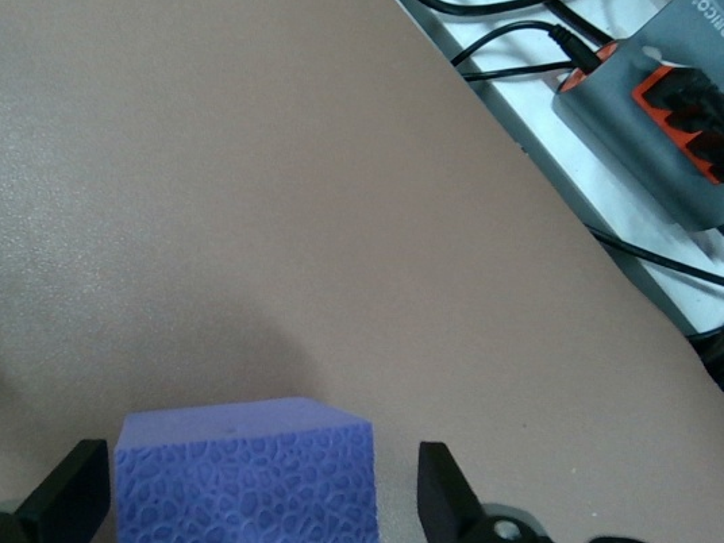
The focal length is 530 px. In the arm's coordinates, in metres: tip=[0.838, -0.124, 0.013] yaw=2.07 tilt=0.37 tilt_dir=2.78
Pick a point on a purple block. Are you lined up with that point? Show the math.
Purple block: pixel (245, 496)
Spot straight below the gripper: (263, 471)
Error right in the picture ≈ -0.015 m
Error up in the picture ≈ 0.005 m, ignoring height (the point only appears below the landing spot because of the viewpoint)
Picture right, in the arm's axes = (cos(yaw), sin(yaw)) = (cos(2.07), sin(2.07)) = (-0.479, 0.878)
Picture up, in the arm's axes = (-sin(yaw), cos(yaw)) = (-0.878, -0.479)
Move = error right × picture right + error up × picture up = -0.015 × (-0.479, 0.878) + 0.005 × (-0.878, -0.479) = (0.003, -0.016) m
New position = tip + move = (0.838, -0.124) + (0.003, -0.016) = (0.841, -0.140) m
Length of the move = √(0.003² + (-0.016)²) = 0.016 m
Lined up (within 0.02 m)? 0.016 < 0.02, so yes
